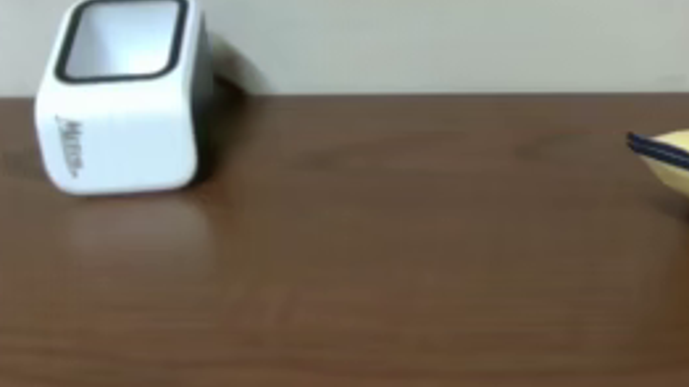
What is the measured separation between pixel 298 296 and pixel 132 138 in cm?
15.1

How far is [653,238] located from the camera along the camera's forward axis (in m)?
0.426

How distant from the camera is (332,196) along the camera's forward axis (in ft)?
1.637

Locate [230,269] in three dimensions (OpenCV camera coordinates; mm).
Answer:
(-56, 39, 443)

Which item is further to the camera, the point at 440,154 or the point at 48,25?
the point at 48,25

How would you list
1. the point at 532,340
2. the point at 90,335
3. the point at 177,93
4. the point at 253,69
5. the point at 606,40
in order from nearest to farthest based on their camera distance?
the point at 532,340, the point at 90,335, the point at 177,93, the point at 606,40, the point at 253,69

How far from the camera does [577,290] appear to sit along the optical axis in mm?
395

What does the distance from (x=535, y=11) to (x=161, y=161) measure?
0.860ft

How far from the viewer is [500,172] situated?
505 mm

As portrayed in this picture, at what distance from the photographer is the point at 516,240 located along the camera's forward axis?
0.440 metres

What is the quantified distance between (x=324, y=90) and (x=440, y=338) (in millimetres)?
294

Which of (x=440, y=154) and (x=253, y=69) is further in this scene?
(x=253, y=69)

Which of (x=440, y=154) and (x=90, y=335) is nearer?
(x=90, y=335)

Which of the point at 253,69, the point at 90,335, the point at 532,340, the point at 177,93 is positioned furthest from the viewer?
the point at 253,69

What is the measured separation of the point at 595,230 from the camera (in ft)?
1.442

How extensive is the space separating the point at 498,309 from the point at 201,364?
0.135 m

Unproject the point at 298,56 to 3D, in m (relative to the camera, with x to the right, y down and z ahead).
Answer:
(-0.030, -0.097, 0.622)

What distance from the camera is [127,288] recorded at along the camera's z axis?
438 millimetres

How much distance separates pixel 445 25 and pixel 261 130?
0.144 meters

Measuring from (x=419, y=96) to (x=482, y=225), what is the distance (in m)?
0.184

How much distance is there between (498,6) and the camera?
57.3 cm

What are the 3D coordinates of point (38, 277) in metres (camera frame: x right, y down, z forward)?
(-0.153, 0.043, 0.454)

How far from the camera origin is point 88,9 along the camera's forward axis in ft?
1.828
